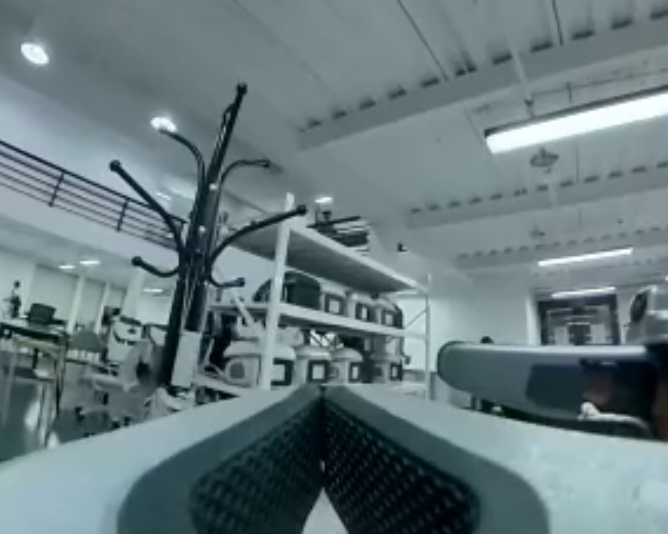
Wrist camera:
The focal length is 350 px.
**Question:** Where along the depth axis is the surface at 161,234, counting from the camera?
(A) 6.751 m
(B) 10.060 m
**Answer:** A

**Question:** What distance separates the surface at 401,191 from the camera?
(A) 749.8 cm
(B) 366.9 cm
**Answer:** B

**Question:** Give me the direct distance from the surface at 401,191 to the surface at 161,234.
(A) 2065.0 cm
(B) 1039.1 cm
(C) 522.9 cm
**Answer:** C

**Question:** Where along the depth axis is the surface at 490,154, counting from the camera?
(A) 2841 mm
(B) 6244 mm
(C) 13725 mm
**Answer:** A

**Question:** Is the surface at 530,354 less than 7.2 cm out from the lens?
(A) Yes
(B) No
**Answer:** B

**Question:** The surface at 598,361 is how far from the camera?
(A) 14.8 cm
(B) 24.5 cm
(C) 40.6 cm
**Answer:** A

